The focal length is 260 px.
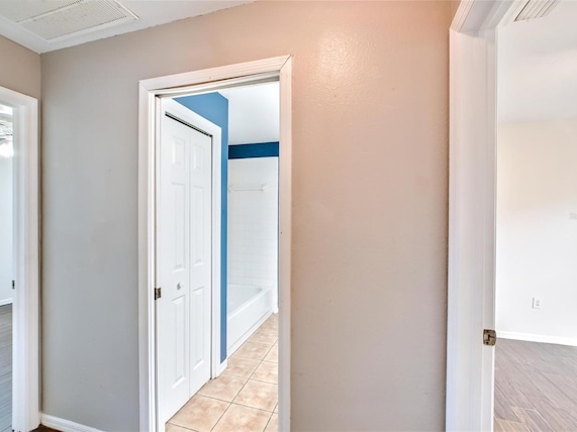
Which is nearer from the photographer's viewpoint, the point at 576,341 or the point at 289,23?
the point at 289,23

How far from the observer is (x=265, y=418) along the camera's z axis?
1.75 metres

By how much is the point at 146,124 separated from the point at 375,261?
1.35 meters

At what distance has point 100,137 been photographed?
147 centimetres

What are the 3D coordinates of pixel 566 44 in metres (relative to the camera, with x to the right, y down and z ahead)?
(1.69, -1.04, 1.64)

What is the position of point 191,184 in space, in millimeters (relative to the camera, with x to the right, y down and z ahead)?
(-738, -240, 1959)

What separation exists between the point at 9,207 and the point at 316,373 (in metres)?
5.44

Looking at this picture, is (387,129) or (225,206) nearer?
(387,129)

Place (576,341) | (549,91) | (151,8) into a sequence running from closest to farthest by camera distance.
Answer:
(151,8), (549,91), (576,341)

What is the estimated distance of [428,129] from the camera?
3.45ft

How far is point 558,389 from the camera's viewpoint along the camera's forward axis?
2.22 meters

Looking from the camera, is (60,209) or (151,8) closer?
(151,8)

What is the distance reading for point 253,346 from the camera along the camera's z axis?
110 inches

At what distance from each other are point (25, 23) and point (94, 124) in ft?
1.82

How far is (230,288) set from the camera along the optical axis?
401 centimetres

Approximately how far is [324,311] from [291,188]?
0.56 metres

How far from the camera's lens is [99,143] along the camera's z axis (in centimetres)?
148

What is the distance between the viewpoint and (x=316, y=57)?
3.76 feet

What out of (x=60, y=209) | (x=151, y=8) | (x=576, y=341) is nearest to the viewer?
(x=151, y=8)

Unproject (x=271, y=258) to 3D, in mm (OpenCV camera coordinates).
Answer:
(-271, 659, 3994)

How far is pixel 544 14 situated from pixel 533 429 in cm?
242

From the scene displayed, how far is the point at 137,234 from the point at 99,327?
61cm

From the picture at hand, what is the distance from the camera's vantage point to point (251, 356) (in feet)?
8.44
